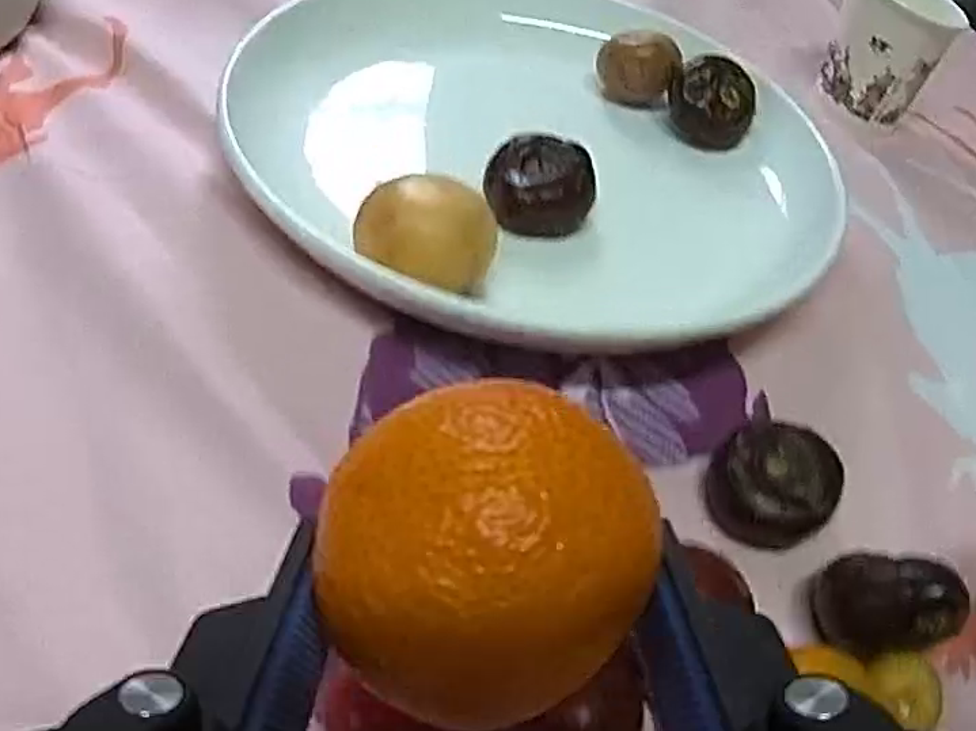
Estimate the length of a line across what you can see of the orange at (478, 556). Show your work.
True span ≈ 4.5 cm
Opposite edges: (363, 685), (599, 423)
Span in the image = √((599 - 363)² + (685 - 423)²) = 353 px
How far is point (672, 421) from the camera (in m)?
0.264
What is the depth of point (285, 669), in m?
0.083
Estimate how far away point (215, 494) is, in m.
0.217
